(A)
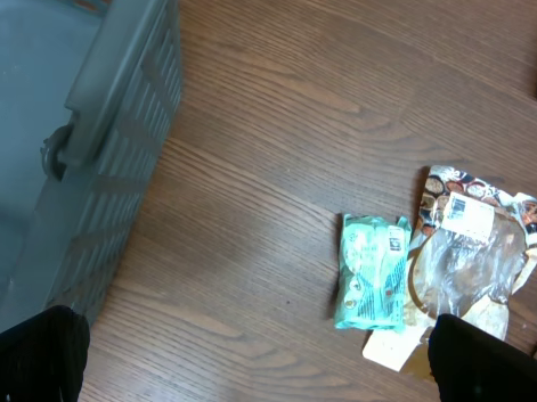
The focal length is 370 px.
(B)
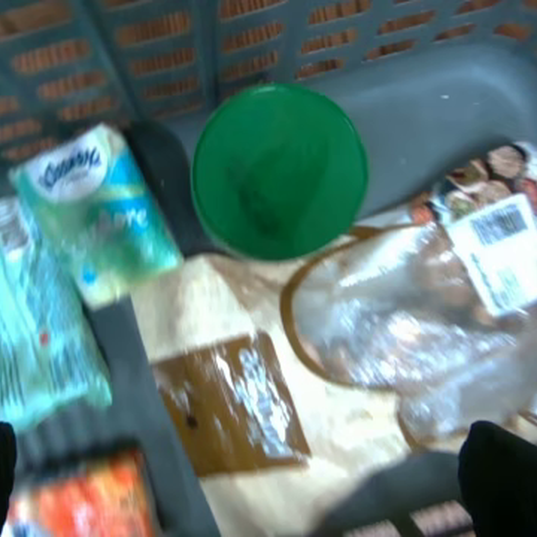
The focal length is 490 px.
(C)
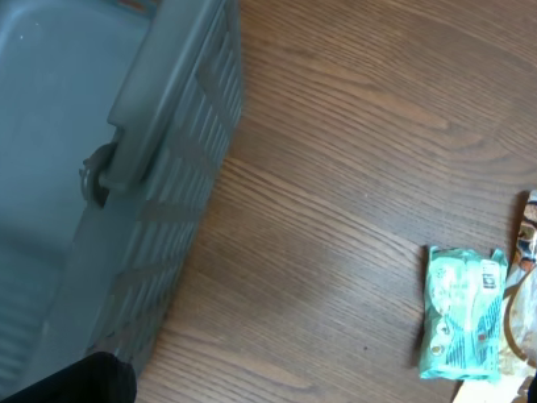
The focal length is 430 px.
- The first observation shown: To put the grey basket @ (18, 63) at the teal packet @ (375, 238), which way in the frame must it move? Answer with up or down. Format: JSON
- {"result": "down"}
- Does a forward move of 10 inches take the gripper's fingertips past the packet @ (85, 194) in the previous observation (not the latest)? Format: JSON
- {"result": true}
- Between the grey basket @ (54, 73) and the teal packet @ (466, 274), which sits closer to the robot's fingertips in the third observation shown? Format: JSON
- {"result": "teal packet"}
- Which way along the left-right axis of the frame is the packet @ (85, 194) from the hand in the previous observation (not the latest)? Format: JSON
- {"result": "left"}
